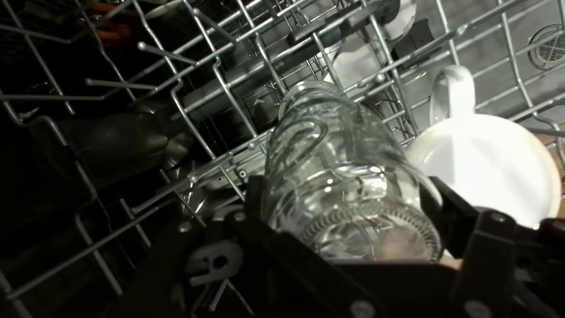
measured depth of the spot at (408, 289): 87 millimetres
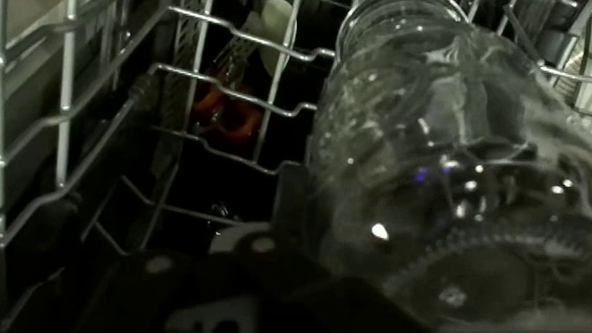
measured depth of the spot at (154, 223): 393 millimetres
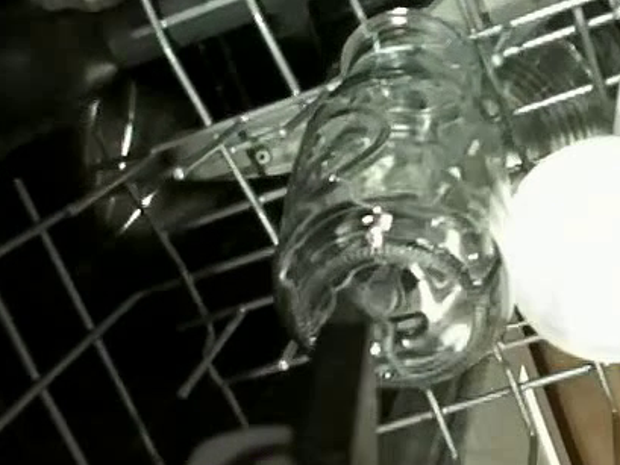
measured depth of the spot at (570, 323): 387 millimetres
